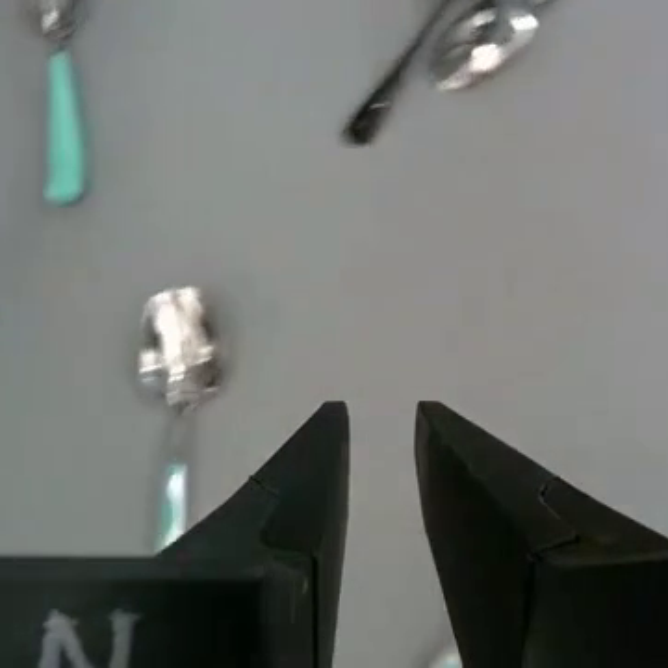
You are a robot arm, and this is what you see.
Please find the distance between the black spoon and the gripper's fingertips. A rough figure will do. 251 millimetres
Along the gripper's pointing direction, would the thin handle at [65, 123] lie beyond a 100 millimetres advance? Yes
The gripper should point straight at the thin handle at [65, 123]. How far must it move in each in-plane direction? A rough figure will do. 173 millimetres left, 43 millimetres up
